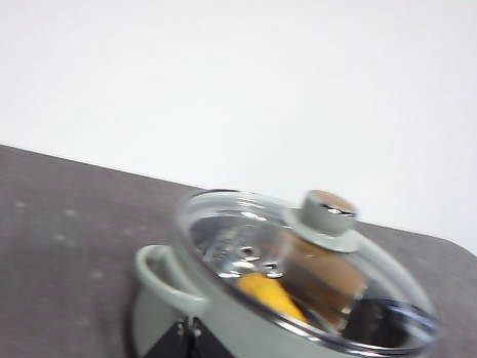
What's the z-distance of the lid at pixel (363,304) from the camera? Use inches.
Approximately 18.5 in.
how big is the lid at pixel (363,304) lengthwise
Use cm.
About 23.7 cm.
